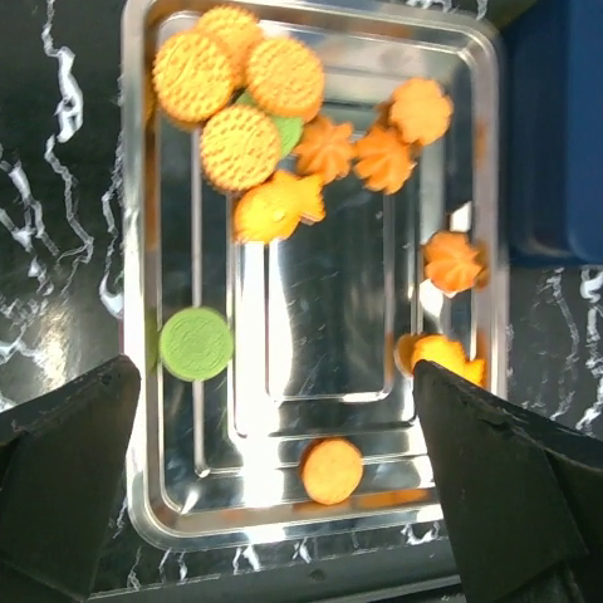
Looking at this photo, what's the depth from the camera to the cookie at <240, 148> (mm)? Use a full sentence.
The z-distance from the camera to the cookie at <240, 148> is 292 millimeters.
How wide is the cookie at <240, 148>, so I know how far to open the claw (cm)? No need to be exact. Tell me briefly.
Width-wise, the cookie at <240, 148> comes in at 5 centimeters.
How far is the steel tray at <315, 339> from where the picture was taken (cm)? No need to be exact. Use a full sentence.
Along the camera's viewing axis, the steel tray at <315, 339> is 32 centimeters out.
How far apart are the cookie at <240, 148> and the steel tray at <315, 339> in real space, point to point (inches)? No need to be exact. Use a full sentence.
A straight line from the cookie at <240, 148> to the steel tray at <315, 339> would be 5 inches long.
